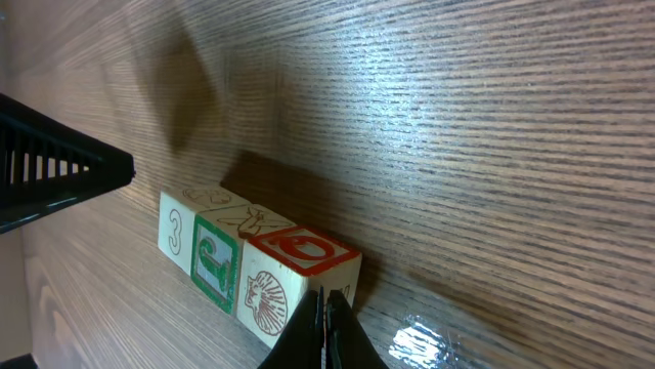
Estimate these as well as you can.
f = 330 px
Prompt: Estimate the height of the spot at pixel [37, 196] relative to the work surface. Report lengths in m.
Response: About 0.066 m.

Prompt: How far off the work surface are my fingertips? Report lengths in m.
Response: About 0.027 m.

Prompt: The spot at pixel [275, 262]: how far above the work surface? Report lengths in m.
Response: About 0.031 m.

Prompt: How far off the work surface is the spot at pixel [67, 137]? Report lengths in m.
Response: About 0.050 m.

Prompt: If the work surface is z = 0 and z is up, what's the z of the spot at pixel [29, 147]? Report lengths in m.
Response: About 0.063 m.

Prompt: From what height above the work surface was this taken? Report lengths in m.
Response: About 0.097 m.

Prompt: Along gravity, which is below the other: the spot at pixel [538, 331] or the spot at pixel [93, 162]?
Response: The spot at pixel [538, 331].

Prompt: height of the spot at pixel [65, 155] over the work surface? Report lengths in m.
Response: About 0.050 m.

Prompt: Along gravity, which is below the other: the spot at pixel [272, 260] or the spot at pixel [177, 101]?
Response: The spot at pixel [177, 101].

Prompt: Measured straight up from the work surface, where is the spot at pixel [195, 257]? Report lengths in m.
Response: About 0.032 m.

